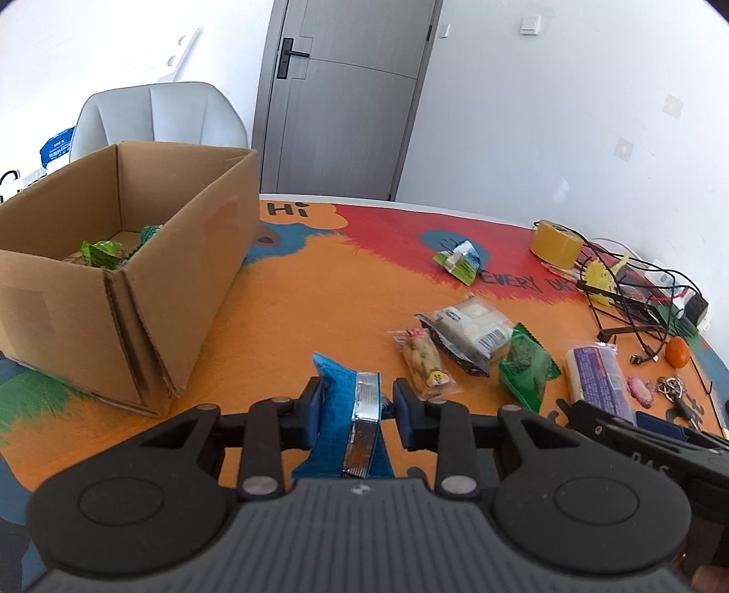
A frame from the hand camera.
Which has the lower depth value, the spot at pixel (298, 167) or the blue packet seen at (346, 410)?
blue packet seen at (346, 410)
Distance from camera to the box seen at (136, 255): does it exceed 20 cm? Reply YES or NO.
NO
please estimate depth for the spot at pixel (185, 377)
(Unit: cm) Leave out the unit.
14.8
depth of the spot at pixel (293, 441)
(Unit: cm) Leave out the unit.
9.5
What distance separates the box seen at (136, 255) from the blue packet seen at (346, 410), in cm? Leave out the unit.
9.8
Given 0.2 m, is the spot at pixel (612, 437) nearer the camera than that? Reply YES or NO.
YES
